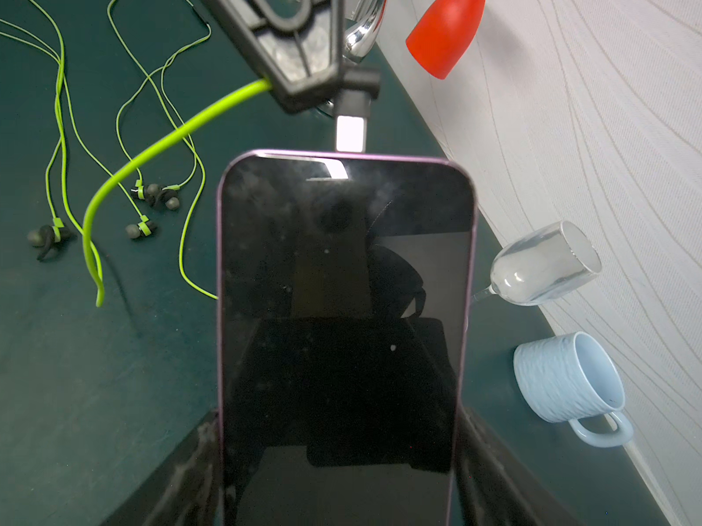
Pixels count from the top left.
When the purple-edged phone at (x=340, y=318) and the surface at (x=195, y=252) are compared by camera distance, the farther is the surface at (x=195, y=252).
